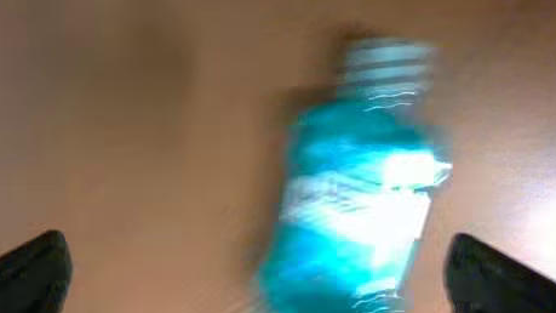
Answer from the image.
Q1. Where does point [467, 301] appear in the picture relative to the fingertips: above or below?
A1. below

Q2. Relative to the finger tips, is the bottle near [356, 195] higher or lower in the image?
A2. higher

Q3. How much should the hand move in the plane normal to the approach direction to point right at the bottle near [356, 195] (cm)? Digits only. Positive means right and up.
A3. (5.2, -5.6)

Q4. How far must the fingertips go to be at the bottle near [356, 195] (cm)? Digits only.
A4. 12.4

